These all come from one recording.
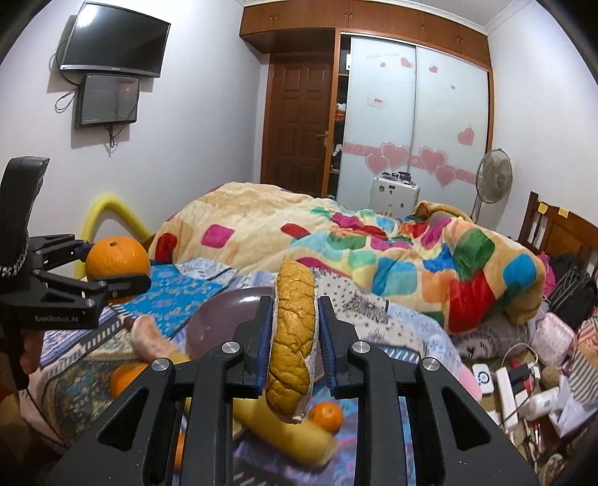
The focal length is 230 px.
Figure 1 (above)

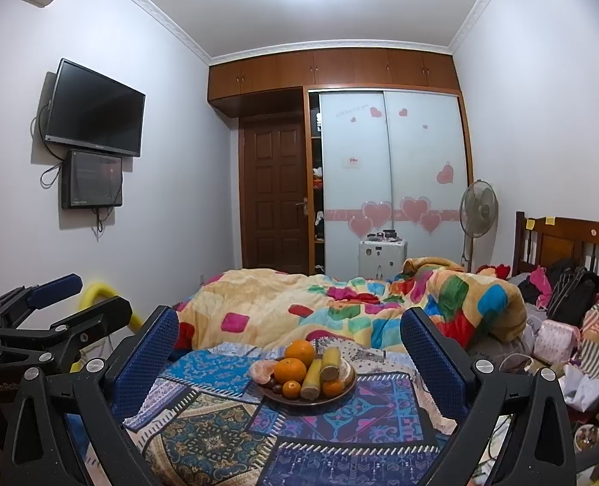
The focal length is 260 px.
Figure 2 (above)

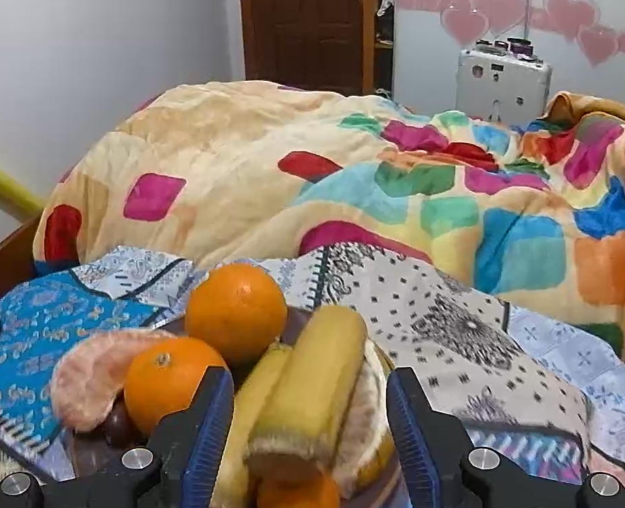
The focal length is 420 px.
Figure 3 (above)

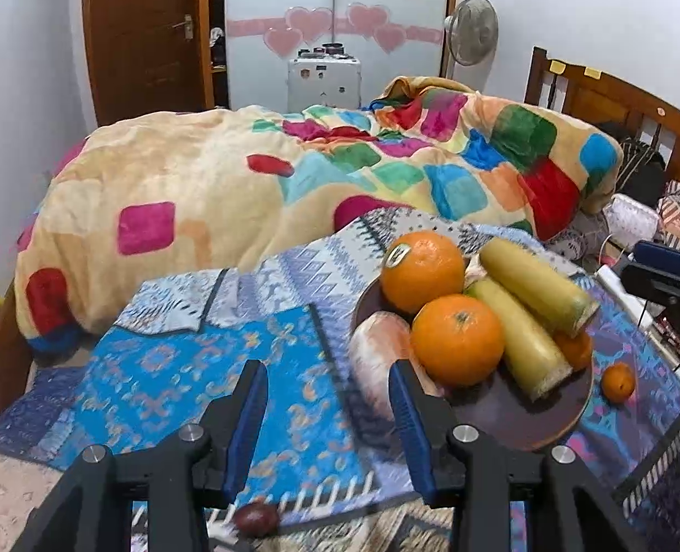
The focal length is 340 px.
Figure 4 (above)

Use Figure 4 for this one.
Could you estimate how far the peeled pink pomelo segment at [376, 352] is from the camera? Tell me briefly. Approximately 0.19 m.
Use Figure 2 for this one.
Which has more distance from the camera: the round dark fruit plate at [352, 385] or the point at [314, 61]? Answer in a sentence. The point at [314, 61] is the more distant one.
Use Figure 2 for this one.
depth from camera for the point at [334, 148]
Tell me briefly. Roughly 2.26 m from the viewpoint.
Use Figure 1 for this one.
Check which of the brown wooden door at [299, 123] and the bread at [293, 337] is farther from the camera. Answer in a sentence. The brown wooden door is farther.
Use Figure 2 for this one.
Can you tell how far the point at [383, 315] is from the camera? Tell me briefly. Maybe 0.85 m.
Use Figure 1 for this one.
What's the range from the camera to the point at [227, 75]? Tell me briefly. About 1.72 m.
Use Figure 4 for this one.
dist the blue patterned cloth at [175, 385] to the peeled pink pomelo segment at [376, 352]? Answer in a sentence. That's roughly 0.14 m.
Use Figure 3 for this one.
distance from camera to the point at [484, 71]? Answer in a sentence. It's about 1.40 m away.
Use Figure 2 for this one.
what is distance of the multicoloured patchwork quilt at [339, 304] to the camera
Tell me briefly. Estimated at 1.05 m.
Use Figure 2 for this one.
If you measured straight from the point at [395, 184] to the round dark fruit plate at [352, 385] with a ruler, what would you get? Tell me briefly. Around 2.07 m.
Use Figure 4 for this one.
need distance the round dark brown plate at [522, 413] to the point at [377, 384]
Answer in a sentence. That's roughly 0.11 m.
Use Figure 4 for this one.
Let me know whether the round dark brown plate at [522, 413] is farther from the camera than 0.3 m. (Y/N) N.
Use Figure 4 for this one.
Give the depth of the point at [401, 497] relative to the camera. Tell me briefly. About 0.16 m from the camera.
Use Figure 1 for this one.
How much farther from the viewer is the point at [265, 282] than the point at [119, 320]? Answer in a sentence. Depth difference is 0.24 m.
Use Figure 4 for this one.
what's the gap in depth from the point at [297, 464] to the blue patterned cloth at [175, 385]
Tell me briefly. About 0.03 m.
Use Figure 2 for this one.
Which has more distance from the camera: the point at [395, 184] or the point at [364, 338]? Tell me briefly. The point at [395, 184], by depth.
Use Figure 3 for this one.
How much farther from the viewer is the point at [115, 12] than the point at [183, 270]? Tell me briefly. Around 1.00 m deeper.
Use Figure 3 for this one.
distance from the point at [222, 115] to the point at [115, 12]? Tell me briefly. Close to 1.29 m.
